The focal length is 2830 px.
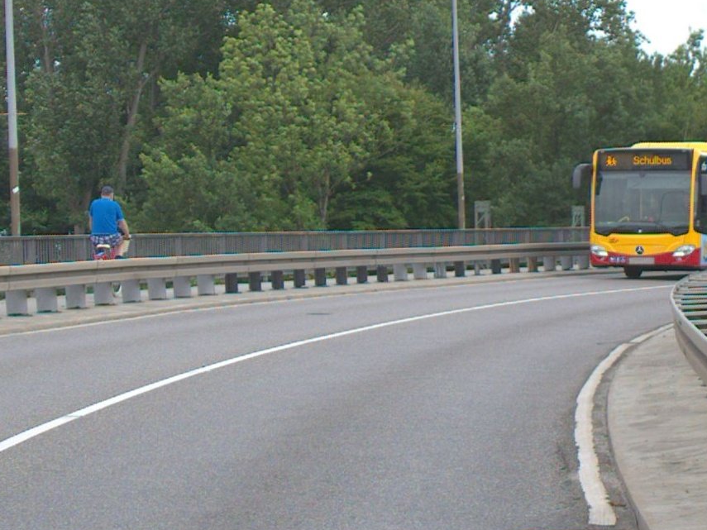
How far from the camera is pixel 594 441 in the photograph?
59.2 feet

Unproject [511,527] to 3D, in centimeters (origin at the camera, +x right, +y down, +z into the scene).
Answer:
(75, 124, 1352)

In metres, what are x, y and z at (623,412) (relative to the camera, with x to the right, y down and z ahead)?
(1.92, 1.04, 20.19)

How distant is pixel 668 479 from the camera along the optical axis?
15148 millimetres

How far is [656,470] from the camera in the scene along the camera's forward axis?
51.6ft

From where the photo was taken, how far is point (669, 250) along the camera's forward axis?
63.9 metres

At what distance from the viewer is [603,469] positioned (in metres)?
16.3

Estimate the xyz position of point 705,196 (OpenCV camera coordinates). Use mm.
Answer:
(8001, -1556, 64672)

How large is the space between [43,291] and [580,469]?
69.1ft

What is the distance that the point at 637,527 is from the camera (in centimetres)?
1368

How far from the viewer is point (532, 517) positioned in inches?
551

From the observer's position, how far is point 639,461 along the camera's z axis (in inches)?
653

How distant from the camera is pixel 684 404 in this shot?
65.9 ft
